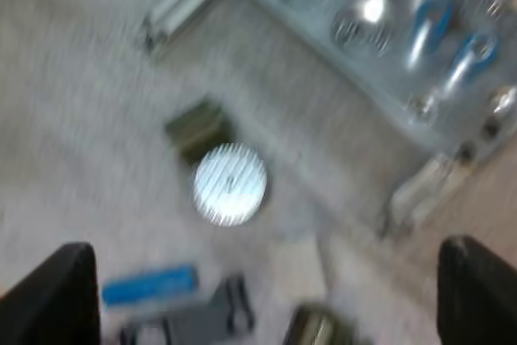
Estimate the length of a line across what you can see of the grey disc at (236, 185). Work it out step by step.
Physical size ≈ 5.1 cm
Opposite edges: (192, 185), (267, 185)
Size in pixels = 267 - 192 = 75 px
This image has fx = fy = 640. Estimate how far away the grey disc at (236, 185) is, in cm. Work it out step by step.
Depth = focal length · physical size / size in pixels = 640 · 5.1 / 75 = 43.5 cm
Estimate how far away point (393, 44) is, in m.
0.405
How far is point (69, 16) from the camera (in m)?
0.506
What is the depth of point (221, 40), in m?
0.482
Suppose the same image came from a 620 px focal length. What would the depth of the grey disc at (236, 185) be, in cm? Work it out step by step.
Depth = focal length · physical size / size in pixels = 620 · 5.1 / 75 = 42.2 cm
